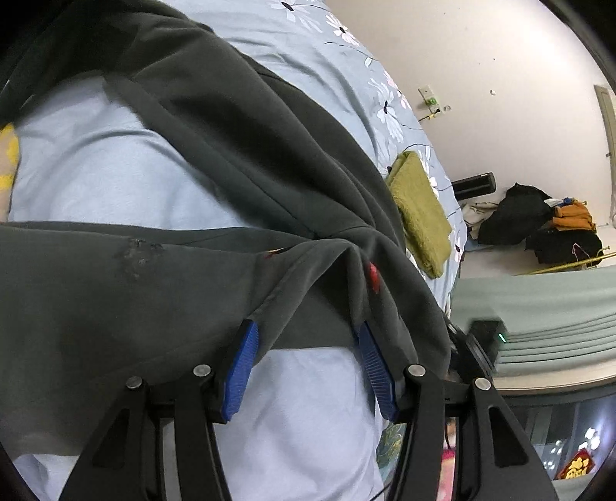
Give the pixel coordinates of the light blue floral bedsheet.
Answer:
(96, 165)

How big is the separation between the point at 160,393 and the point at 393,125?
0.665 meters

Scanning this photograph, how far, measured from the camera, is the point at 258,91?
13.5 cm

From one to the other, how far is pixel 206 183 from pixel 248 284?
0.083 m

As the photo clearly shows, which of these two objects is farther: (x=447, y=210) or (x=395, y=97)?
(x=447, y=210)

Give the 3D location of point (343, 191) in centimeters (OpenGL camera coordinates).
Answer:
(3.0, 5.7, -18.1)

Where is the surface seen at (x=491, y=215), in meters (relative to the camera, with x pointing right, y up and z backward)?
(1.420, 0.368, -1.370)

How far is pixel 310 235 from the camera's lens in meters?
0.185

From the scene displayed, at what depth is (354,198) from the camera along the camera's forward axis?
18.5 cm

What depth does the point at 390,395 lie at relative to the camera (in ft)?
0.230

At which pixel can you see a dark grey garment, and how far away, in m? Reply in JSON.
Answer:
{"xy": [200, 162], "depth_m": 0.151}

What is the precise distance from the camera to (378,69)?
53.6 cm

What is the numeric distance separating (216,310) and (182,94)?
159 mm

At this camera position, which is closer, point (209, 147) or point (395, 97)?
point (209, 147)

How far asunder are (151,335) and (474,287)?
1.583m

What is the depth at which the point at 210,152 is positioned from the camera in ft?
0.490

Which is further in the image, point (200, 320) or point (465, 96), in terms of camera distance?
point (465, 96)

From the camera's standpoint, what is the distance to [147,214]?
0.420 ft

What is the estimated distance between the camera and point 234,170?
0.159 m
